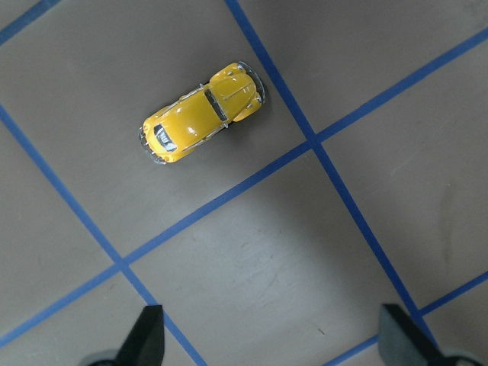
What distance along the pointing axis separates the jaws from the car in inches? 6.2 inches
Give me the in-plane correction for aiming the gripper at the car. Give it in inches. left: 2.6 inches; up: 3.7 inches
